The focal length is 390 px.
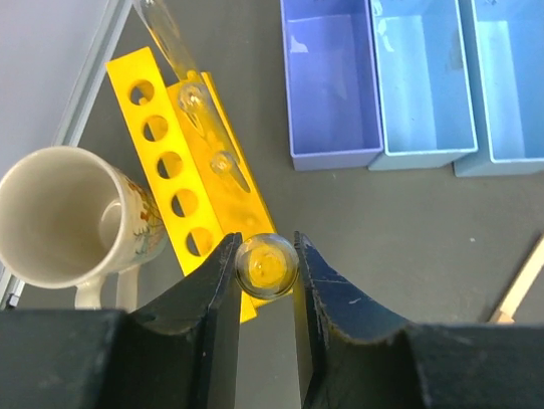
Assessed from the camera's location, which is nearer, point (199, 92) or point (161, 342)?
point (161, 342)

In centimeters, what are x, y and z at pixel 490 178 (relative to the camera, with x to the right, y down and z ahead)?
(21.2, -2.6, 38.2)

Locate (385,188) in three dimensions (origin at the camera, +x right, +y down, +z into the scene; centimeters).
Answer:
(11.1, -1.6, 38.4)

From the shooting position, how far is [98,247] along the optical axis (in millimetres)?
361

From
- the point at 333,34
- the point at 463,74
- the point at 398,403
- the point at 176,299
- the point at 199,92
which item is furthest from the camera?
the point at 333,34

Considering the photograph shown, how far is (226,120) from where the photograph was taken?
0.394 meters

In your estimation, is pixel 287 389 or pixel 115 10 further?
pixel 115 10

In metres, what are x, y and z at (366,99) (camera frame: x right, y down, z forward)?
(0.086, -0.095, 0.354)

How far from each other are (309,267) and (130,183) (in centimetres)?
21.0

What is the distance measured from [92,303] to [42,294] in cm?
17.1

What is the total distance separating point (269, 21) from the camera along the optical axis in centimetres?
40.7

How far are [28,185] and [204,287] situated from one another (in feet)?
0.767

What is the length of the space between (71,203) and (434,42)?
36.2 cm

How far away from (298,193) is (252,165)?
5.4 centimetres

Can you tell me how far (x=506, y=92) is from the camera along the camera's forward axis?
387 mm

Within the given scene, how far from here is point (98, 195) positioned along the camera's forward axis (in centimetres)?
35.0

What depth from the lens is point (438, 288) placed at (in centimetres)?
37.2

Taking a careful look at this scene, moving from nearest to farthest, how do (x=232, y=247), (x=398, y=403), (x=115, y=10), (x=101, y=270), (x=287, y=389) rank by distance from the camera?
(x=398, y=403)
(x=232, y=247)
(x=101, y=270)
(x=287, y=389)
(x=115, y=10)

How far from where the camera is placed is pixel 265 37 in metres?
0.405

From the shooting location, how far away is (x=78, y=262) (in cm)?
30.9

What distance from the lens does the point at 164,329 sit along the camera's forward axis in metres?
0.065

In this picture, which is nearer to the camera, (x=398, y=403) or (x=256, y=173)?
(x=398, y=403)
